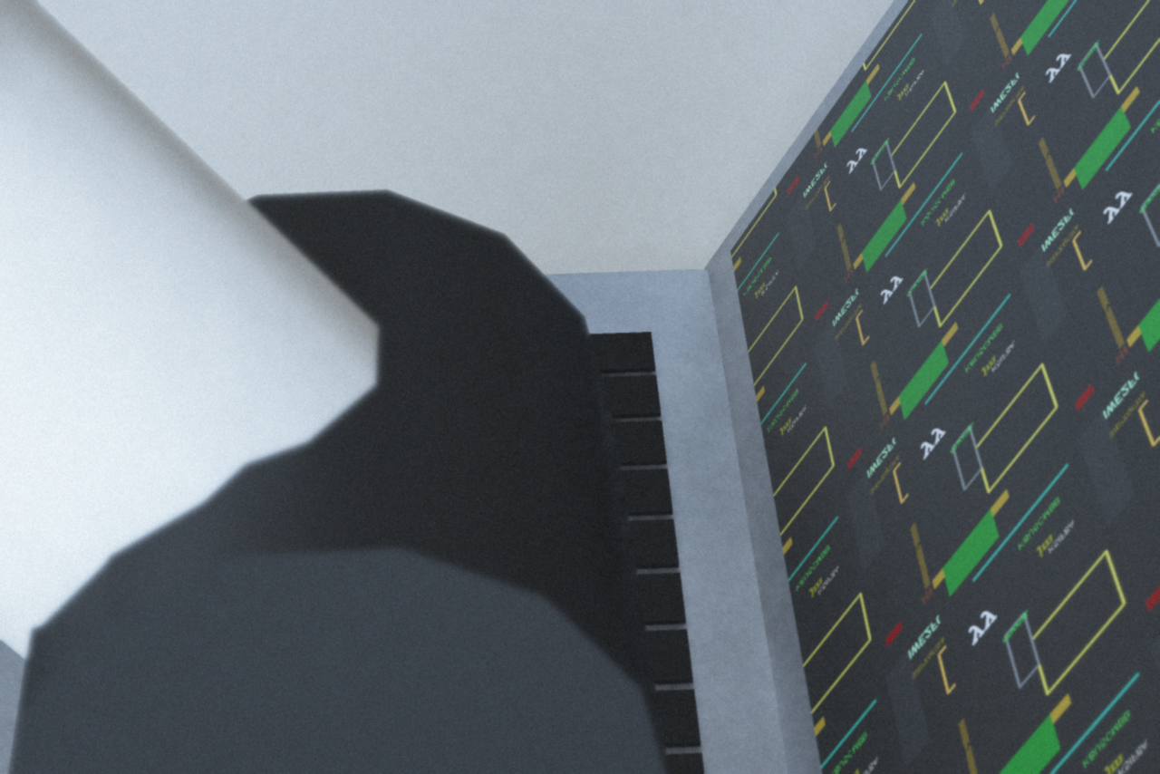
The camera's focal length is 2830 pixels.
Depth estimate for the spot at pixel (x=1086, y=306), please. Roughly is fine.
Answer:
About 19 inches.
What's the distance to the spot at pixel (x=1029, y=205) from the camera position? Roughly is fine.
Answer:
About 21 inches.
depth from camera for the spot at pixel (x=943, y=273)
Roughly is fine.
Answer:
About 22 inches.
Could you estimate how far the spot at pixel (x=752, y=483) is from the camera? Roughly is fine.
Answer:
About 23 inches.
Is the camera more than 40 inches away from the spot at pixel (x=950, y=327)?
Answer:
No.
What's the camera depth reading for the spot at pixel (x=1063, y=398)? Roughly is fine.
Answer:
About 19 inches.
